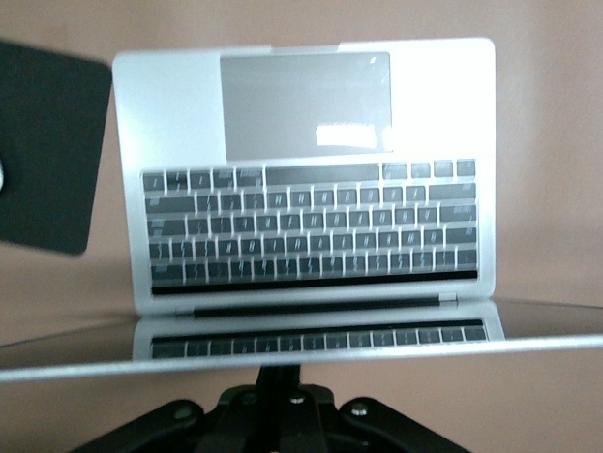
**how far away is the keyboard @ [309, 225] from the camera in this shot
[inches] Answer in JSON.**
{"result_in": 12.1}

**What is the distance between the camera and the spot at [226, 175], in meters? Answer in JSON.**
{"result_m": 0.304}

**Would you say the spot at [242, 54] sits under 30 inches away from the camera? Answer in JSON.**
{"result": true}

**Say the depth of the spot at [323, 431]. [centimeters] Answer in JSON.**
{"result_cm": 9.8}

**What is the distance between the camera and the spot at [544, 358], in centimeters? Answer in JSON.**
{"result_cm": 32.3}

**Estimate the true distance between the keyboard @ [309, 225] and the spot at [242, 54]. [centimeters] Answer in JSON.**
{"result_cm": 14.5}

